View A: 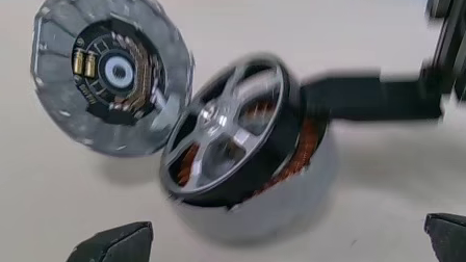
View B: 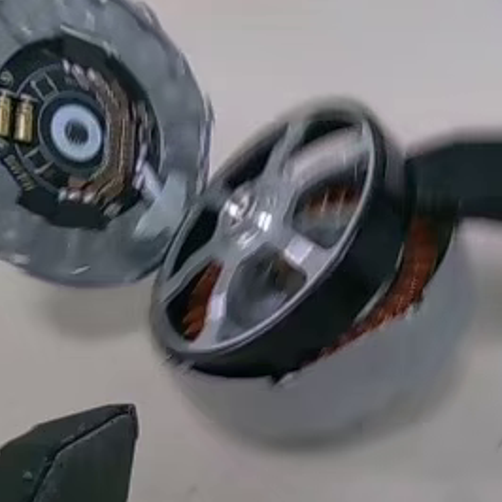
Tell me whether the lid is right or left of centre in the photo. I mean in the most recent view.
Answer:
left
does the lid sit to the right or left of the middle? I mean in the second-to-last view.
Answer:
left
